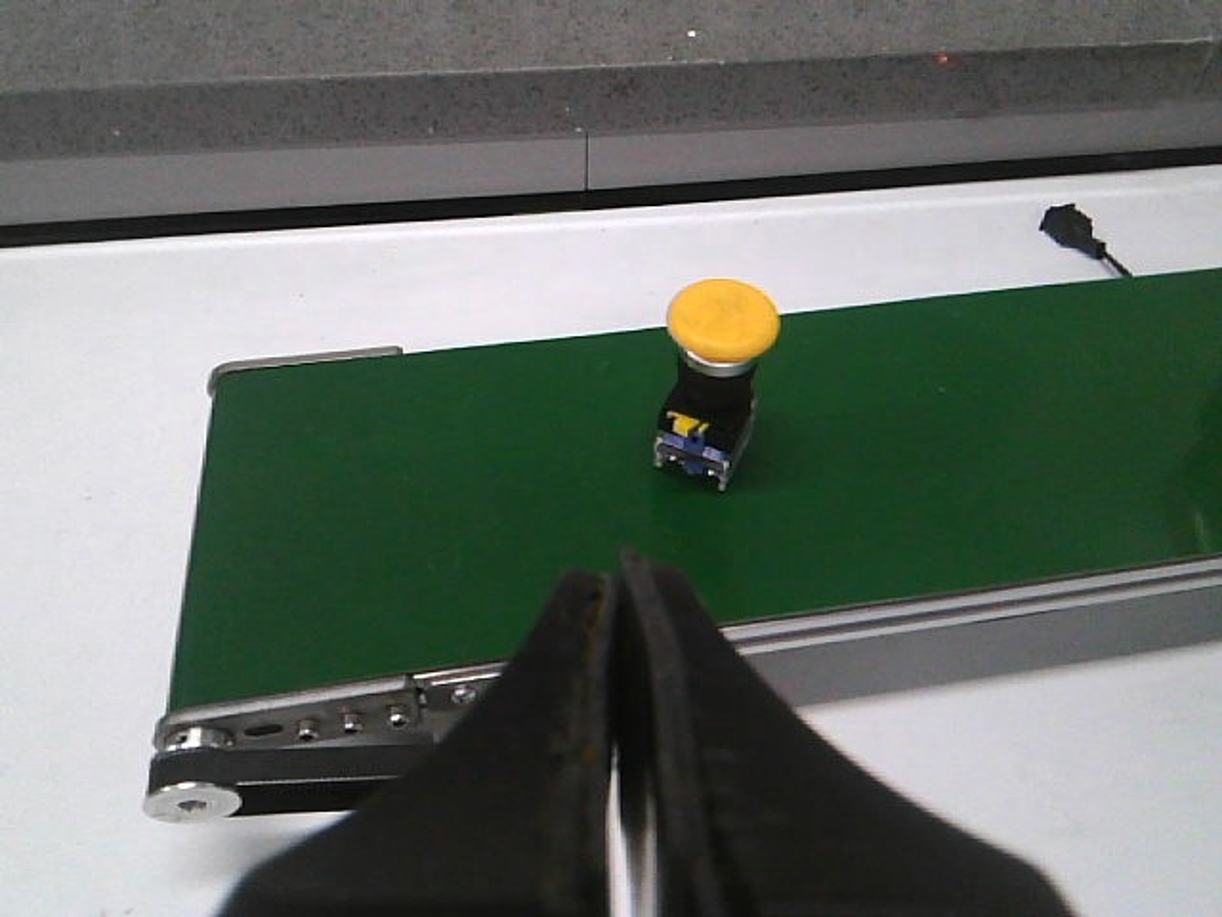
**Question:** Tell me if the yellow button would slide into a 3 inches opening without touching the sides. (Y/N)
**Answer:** Y

